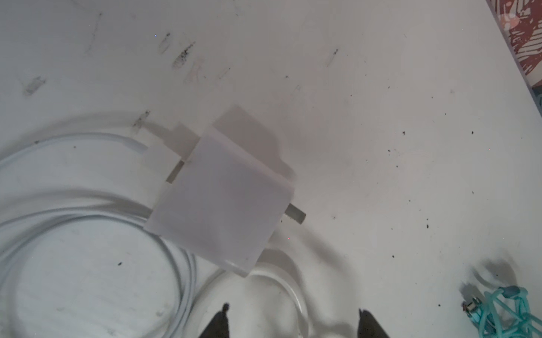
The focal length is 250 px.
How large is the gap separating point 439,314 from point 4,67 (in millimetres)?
315

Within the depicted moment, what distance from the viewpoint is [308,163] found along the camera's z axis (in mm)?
158

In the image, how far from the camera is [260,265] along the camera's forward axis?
0.148 meters

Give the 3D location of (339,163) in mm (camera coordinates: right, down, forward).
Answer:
(46, -3, 166)

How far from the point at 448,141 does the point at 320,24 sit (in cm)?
14.0

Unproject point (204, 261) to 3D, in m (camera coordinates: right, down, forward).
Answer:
(-0.036, 0.048, 0.140)

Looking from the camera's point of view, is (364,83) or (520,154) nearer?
(364,83)

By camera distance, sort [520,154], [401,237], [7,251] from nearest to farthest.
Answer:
[7,251] → [401,237] → [520,154]

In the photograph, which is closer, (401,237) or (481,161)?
(401,237)

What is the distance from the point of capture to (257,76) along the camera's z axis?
146 mm

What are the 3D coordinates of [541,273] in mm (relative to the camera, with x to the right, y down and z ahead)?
(311, 112, 260)

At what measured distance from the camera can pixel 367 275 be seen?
17.8cm

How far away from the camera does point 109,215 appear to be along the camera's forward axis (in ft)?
0.402

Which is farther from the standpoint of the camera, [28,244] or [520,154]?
[520,154]

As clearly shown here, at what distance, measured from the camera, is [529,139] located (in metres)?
0.240

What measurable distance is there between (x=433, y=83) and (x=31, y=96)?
244 mm

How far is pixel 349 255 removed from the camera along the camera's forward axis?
172 mm

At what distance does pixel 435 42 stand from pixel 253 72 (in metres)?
0.152

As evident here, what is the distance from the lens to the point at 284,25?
0.150 m

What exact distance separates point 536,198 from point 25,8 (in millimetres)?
421

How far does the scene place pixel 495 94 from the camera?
0.716 feet

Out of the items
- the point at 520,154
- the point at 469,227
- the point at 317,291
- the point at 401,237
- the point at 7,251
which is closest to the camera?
the point at 7,251

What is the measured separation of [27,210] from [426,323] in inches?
10.77
